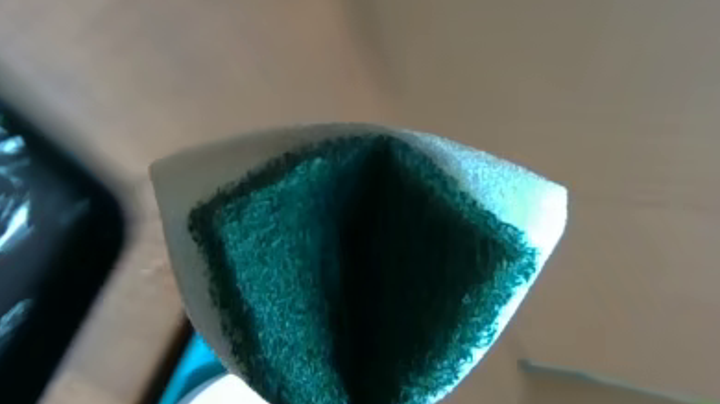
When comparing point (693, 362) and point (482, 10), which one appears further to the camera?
point (693, 362)

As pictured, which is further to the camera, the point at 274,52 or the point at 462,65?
the point at 462,65

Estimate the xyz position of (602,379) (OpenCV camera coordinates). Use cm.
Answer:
(44.3, 32.4, 111.2)

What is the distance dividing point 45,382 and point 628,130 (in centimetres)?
49.6

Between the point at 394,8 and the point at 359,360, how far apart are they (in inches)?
19.40

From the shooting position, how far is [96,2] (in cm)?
31.8

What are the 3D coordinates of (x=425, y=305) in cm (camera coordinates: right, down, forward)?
(0.8, 1.2, 7.2)

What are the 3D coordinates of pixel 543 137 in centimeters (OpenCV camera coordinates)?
(18.1, -6.4, 59.8)

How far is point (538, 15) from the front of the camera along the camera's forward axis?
47.7 centimetres

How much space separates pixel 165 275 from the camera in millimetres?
379

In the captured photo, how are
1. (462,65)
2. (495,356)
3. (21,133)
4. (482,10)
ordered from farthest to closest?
(495,356) > (462,65) > (482,10) > (21,133)

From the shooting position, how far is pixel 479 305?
0.232 feet

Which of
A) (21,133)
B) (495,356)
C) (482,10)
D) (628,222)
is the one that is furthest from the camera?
(495,356)

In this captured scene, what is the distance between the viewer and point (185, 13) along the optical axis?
375 mm

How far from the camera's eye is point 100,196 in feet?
1.079

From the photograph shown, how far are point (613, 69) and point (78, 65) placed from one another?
1.320 ft

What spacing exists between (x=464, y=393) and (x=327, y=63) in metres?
0.615

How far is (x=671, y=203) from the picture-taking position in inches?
24.12

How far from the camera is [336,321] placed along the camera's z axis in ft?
0.240

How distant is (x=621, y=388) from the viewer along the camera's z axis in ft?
3.954

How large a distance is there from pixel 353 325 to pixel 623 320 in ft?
2.976

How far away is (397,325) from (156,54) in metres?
0.328

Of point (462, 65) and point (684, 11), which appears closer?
point (684, 11)
